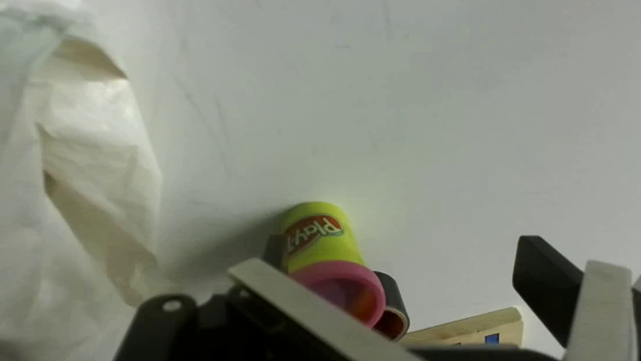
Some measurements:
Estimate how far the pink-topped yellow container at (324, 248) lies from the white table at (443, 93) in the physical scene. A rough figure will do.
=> ~3 inches.
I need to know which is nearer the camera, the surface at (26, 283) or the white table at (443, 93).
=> The surface at (26, 283).
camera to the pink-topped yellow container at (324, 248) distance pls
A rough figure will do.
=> ~7 inches.
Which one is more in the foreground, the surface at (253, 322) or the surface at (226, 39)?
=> The surface at (253, 322).
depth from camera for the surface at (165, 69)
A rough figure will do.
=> ~7 inches.
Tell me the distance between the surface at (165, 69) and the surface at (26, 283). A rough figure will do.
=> ~4 inches.
